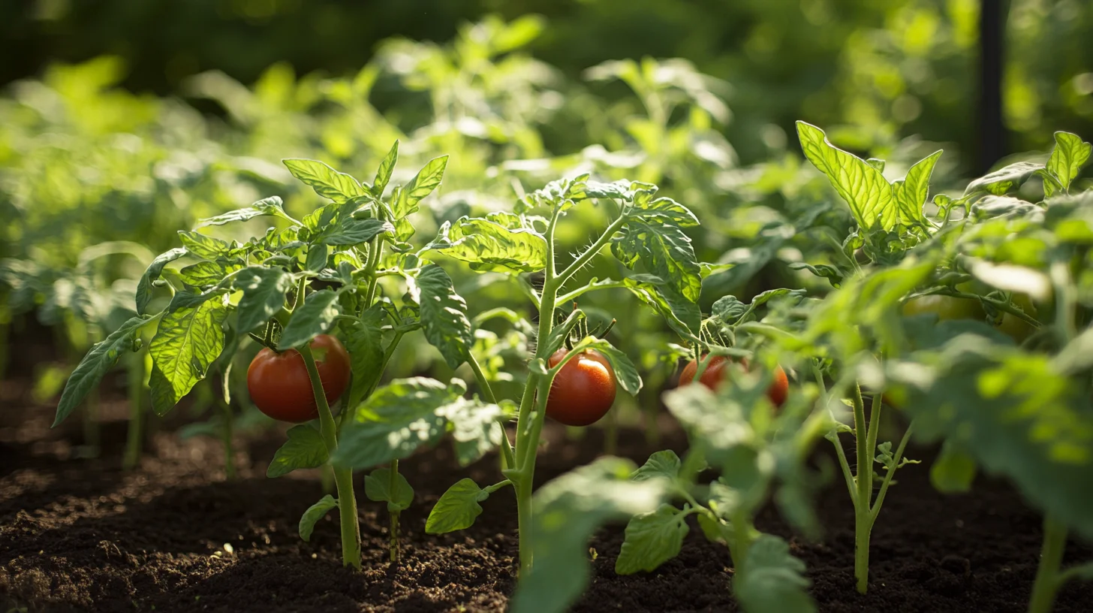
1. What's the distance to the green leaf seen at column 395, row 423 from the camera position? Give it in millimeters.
685 millimeters.
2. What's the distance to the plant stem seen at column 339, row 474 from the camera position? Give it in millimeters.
817 millimeters.
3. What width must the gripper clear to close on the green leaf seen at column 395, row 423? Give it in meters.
0.041 meters.
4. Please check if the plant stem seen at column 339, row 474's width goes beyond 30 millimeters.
No.
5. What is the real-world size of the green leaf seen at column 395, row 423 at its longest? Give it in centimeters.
8.5 centimeters.
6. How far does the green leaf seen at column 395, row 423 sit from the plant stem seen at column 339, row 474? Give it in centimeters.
15.1 centimeters.
